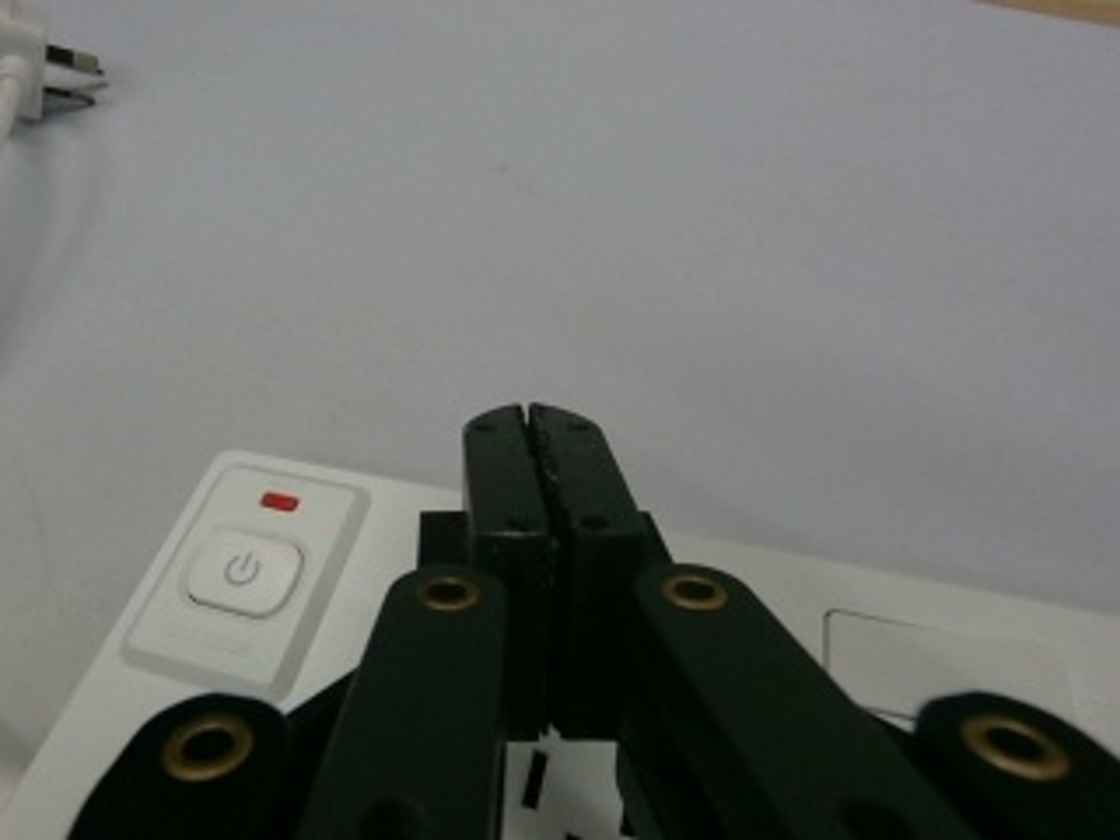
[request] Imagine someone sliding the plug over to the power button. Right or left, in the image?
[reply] Right.
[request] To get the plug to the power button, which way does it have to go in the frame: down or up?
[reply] Down.
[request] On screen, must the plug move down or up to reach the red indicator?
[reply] Down.
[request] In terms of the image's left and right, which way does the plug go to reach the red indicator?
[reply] Right.
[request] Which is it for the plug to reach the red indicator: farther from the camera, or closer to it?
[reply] Closer.
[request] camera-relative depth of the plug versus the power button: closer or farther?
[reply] Farther.
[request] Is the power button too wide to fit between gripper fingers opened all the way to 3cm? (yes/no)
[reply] No.
